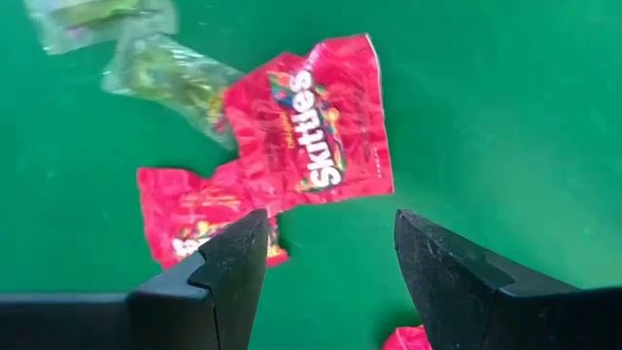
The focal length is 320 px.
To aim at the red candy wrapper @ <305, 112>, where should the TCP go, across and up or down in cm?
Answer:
1 centimetre left, 3 centimetres up
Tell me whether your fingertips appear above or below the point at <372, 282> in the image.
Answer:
above
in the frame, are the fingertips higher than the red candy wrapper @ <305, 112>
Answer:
no
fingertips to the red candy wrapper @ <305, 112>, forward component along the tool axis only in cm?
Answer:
6 centimetres
